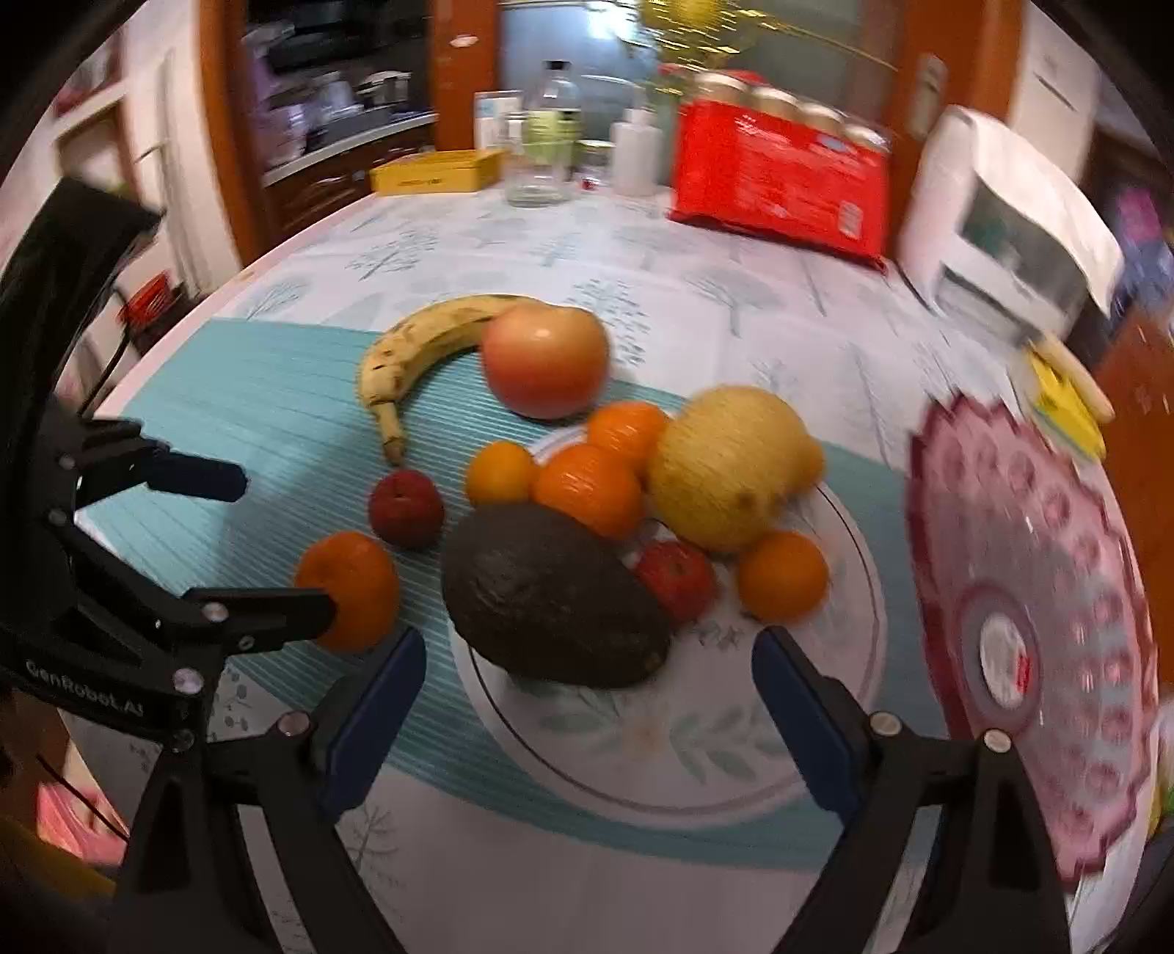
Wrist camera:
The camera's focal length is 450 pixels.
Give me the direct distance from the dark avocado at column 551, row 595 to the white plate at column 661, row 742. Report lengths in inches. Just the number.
2.9
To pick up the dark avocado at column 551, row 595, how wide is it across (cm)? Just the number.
5.3
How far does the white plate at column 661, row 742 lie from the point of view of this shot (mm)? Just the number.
148
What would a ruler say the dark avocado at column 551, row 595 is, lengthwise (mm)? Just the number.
82
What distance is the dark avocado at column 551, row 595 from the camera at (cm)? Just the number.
13.0
